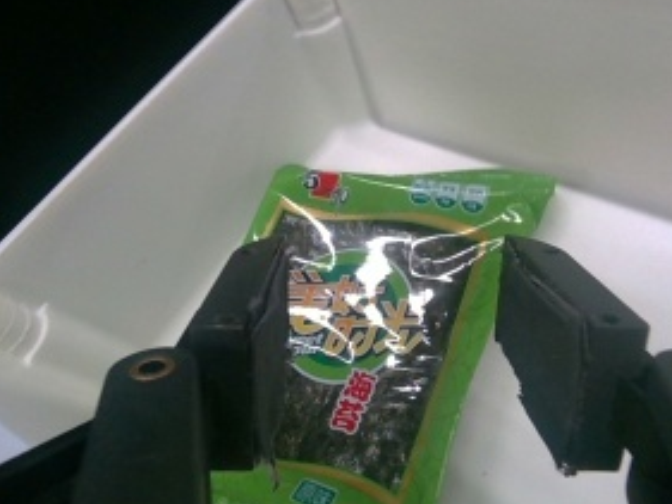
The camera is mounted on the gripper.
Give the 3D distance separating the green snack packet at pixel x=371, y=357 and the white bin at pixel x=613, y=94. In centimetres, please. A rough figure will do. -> 11 cm.
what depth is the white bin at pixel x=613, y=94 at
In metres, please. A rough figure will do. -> 0.16 m.
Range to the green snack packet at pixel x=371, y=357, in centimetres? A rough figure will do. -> 17 cm.
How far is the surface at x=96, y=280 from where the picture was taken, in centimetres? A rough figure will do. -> 20 cm.
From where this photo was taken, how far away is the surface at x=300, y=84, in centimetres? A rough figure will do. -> 23 cm.
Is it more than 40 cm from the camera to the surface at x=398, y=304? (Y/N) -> N.
